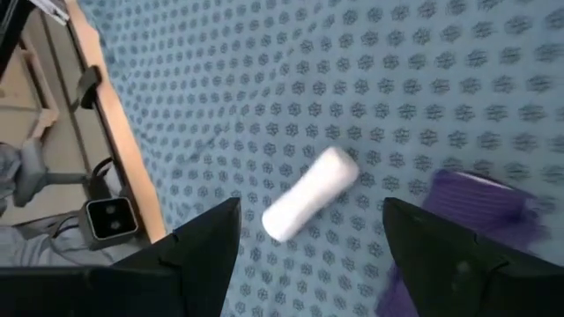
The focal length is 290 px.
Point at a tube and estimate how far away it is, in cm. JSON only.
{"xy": [307, 204], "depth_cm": 18.4}
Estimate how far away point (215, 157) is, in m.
0.245
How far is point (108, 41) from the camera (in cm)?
32.5
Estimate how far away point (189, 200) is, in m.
0.257
